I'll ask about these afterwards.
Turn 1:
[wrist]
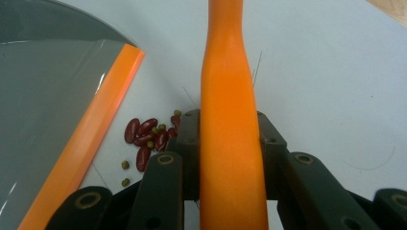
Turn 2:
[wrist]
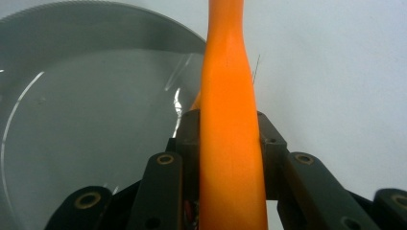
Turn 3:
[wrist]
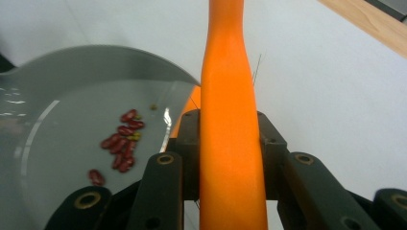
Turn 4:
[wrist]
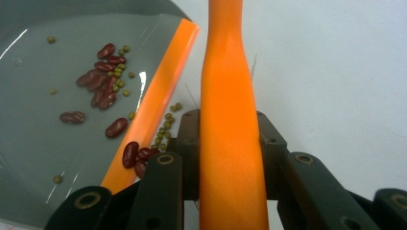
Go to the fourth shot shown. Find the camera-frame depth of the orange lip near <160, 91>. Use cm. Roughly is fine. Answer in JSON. {"answer_cm": 16}
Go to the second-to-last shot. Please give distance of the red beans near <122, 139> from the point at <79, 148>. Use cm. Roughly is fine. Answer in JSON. {"answer_cm": 4}
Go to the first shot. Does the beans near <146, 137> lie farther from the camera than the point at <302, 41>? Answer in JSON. {"answer": false}
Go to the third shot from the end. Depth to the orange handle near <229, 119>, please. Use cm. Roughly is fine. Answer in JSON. {"answer_cm": 8}
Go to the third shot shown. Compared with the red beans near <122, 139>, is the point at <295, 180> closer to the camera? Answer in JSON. {"answer": true}
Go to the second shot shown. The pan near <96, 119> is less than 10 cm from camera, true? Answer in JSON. {"answer": false}
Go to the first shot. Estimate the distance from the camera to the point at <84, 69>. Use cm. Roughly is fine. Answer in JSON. {"answer_cm": 16}
